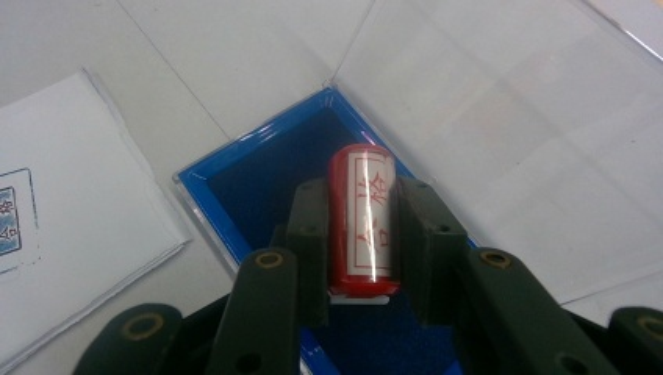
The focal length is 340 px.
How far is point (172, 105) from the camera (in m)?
0.169
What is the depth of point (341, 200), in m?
0.094
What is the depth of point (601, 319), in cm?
15.1
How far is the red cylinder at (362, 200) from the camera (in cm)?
9.3
